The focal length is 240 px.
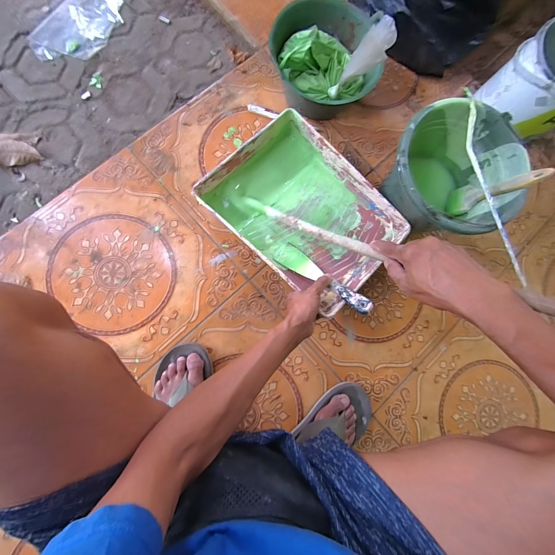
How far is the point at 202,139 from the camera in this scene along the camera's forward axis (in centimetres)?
56.3

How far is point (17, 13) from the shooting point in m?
0.579

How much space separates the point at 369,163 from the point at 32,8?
2.916ft

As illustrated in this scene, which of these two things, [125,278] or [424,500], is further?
[125,278]

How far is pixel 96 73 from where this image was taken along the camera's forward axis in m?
0.585

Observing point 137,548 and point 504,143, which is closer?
point 137,548

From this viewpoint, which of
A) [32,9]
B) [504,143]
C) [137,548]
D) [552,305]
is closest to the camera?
[137,548]

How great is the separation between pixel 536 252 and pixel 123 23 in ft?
3.907

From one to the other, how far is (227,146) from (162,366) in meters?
0.503

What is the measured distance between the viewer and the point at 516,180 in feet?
1.457

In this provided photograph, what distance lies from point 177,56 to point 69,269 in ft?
1.882

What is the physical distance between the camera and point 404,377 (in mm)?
554

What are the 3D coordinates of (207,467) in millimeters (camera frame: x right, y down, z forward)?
(-76, 207, 266)

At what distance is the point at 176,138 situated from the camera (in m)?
0.557

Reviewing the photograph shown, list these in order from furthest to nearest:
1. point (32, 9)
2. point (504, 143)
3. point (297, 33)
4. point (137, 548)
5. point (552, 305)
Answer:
1. point (32, 9)
2. point (297, 33)
3. point (504, 143)
4. point (552, 305)
5. point (137, 548)

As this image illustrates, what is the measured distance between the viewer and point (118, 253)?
0.518 m

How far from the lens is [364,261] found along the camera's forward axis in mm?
495

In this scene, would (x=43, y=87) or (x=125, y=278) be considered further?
(x=43, y=87)

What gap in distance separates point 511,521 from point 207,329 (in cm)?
47.8

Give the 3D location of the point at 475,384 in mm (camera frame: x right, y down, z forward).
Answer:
(465, 250, 572)

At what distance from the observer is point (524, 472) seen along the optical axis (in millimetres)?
212

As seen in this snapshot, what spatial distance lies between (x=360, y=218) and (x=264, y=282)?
251 millimetres

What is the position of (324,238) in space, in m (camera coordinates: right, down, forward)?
(0.079, -0.066, 0.409)
